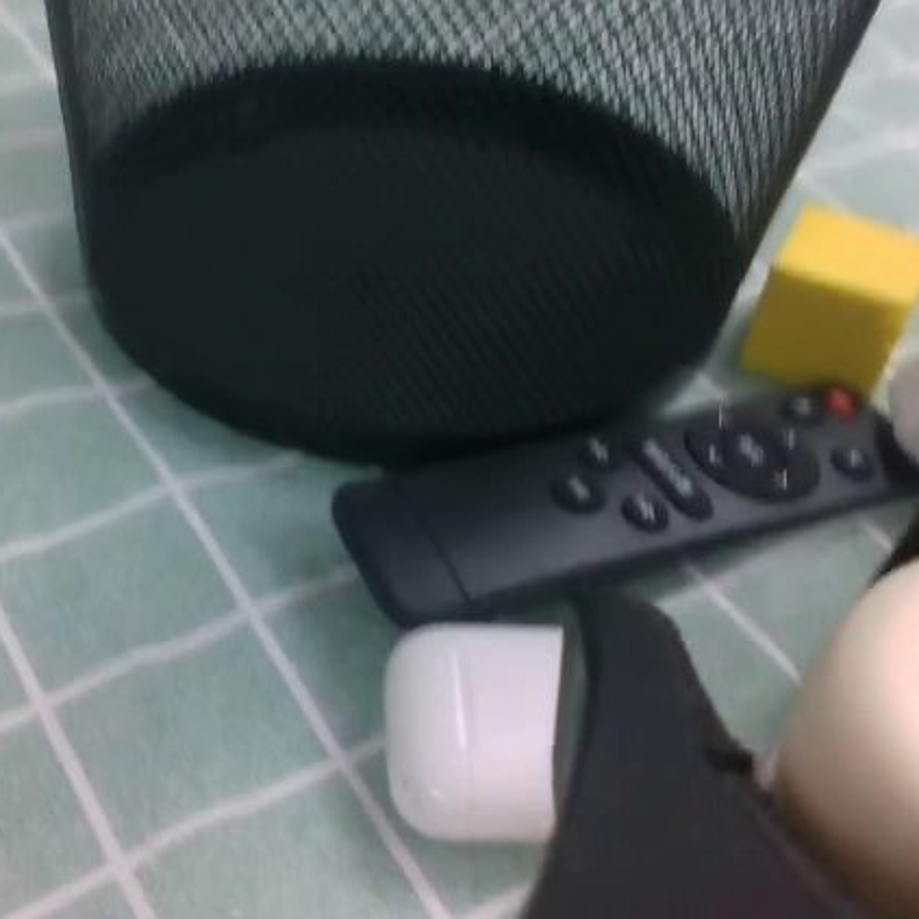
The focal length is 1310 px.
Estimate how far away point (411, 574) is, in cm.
26.9
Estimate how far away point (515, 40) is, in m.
0.23
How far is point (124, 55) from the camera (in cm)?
26.5
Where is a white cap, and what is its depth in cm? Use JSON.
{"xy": [470, 689], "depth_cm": 24.7}
